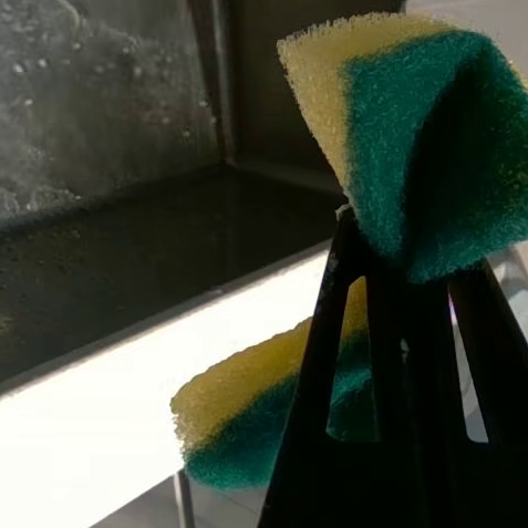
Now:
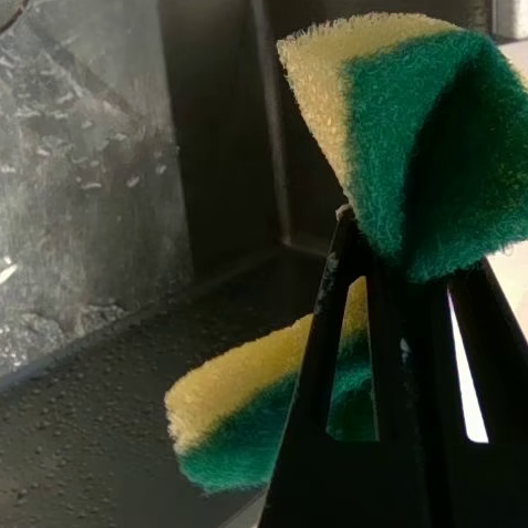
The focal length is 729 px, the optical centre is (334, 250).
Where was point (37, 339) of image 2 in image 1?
out of view
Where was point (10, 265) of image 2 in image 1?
out of view
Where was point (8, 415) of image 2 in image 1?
out of view
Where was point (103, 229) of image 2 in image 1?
[60, 118]
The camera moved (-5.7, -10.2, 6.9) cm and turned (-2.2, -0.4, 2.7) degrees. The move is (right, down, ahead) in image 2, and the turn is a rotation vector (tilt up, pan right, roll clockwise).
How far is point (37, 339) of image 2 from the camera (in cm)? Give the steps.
In image 1: out of view, so can't triangulate
Depth by eye: about 47.0 cm
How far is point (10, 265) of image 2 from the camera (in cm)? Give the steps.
In image 1: out of view, so can't triangulate
Depth by eye: about 45.4 cm
